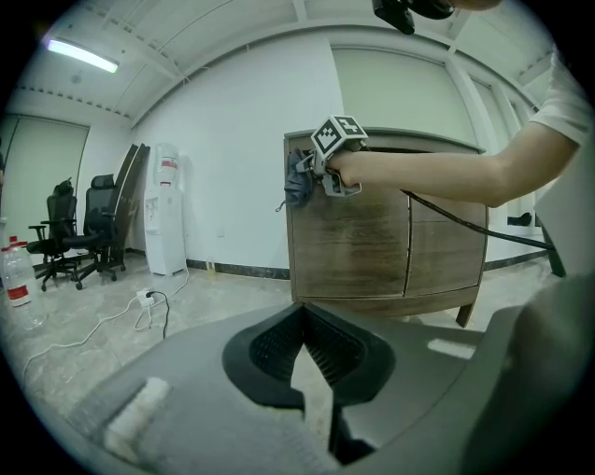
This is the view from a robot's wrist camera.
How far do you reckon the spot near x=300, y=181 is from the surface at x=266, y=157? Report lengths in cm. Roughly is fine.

77 centimetres

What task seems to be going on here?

Someone seems to be using a hand-held gripper to hold a dark cloth-like item against a wooden cabinet, perhaps to wipe it.

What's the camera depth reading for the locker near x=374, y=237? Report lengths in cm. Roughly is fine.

38 centimetres

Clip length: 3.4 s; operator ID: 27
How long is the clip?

3.4 seconds

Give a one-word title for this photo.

Workspace

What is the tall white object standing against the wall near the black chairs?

It is a water dispenser.

